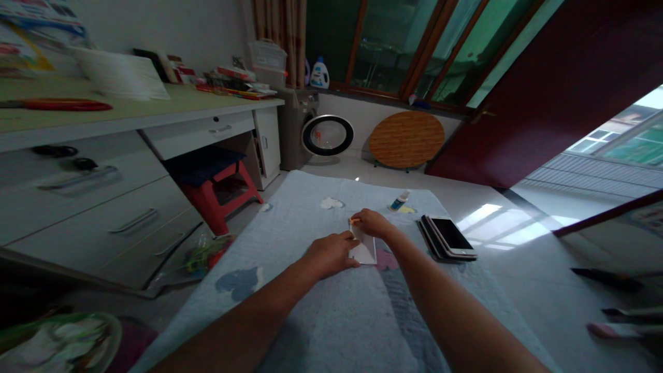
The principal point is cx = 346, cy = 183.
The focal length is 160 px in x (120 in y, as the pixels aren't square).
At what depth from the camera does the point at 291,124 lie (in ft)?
3.94

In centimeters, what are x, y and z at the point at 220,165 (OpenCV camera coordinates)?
(-55.5, -10.6, 71.2)

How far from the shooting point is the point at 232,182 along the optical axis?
1220 mm

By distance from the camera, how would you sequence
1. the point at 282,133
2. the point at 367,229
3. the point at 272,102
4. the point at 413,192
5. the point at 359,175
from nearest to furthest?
the point at 367,229
the point at 413,192
the point at 272,102
the point at 282,133
the point at 359,175

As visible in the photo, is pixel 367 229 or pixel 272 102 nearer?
pixel 367 229

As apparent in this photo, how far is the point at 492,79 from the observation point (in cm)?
141.2

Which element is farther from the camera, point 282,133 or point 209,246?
point 282,133

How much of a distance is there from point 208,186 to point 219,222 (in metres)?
0.31

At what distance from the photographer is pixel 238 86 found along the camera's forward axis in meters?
0.81

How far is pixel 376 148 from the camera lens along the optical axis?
1.91 m

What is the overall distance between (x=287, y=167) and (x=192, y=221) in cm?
96.3

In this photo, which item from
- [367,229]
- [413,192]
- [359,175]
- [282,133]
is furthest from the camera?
[359,175]

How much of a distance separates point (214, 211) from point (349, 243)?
0.80 m

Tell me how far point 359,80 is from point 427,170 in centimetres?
198.5

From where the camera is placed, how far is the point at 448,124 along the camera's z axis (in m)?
1.70

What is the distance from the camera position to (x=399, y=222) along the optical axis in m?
0.50

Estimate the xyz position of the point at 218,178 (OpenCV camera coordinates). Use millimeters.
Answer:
(-584, -36, 739)

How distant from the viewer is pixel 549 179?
3.01 metres

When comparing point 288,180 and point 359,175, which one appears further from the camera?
point 359,175

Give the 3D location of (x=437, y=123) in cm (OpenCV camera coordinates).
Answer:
(96.9, -85.6, 169.7)

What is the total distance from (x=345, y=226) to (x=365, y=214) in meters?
0.09

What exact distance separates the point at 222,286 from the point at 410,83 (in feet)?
7.17

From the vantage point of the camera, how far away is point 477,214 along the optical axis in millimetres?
2720
